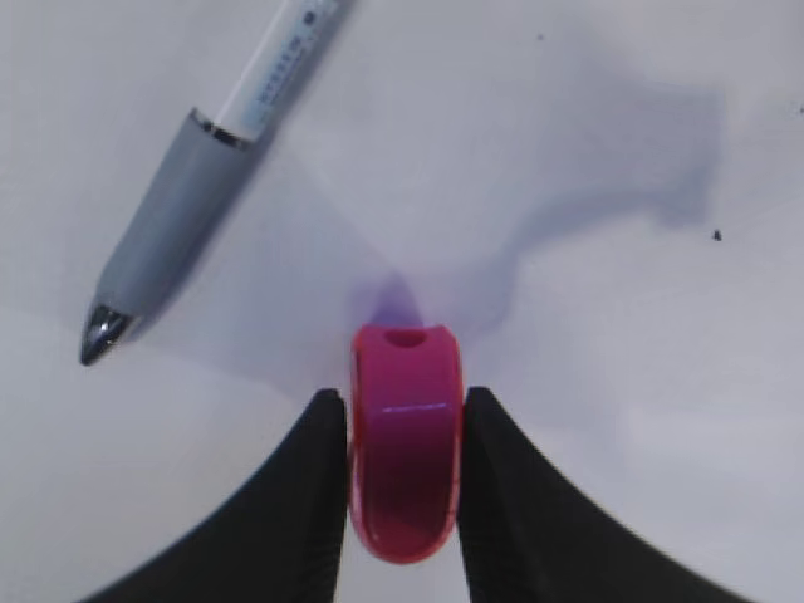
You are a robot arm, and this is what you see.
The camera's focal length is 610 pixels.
The true width of the pink pencil sharpener is 1.9 cm.
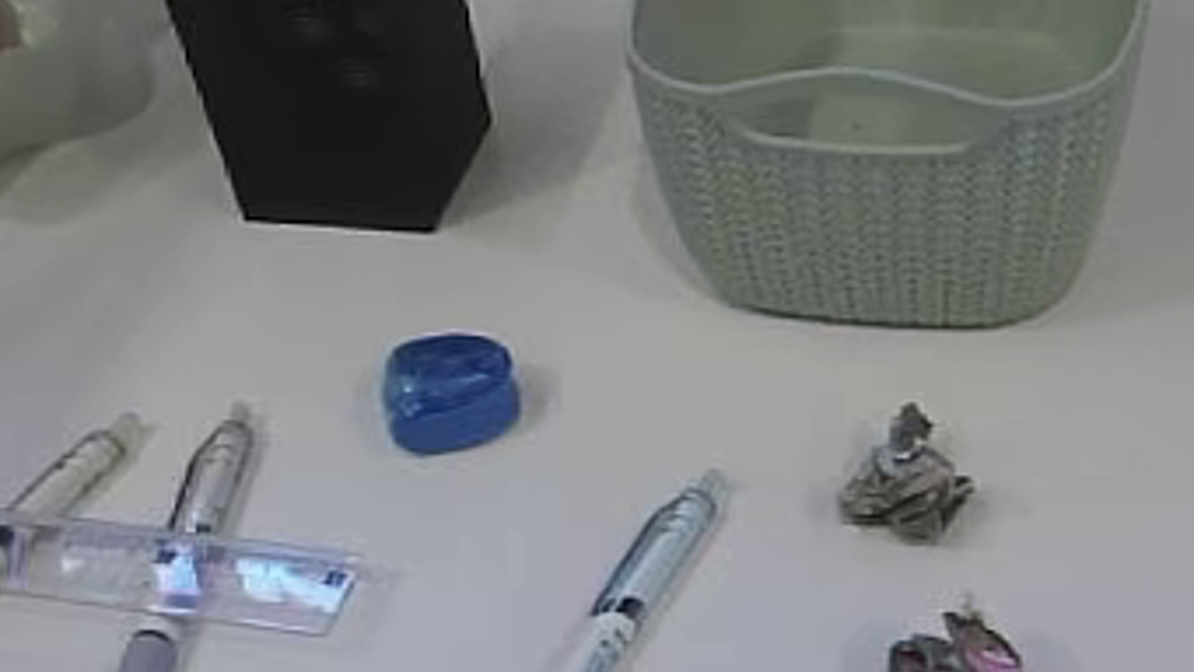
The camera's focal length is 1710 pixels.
The true width of the blue sharpener is 4.0 cm.
